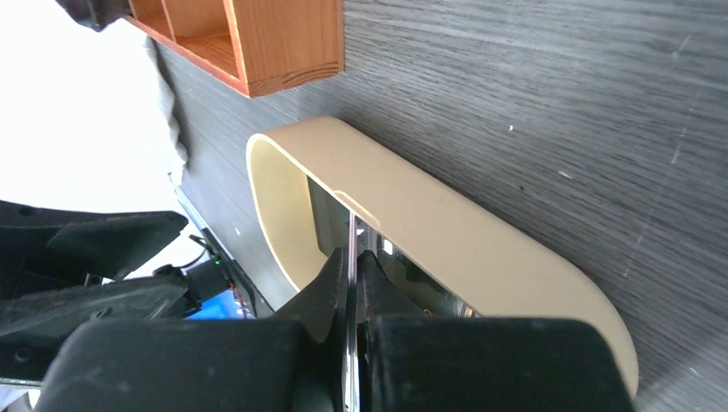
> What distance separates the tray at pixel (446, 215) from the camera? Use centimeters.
12.6 cm
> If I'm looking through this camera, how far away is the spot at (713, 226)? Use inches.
3.4 in
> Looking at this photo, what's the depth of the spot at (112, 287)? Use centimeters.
17.6 cm
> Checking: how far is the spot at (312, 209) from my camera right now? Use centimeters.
22.9 cm
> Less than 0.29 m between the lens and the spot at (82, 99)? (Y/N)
N
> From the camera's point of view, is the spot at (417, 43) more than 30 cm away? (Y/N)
N
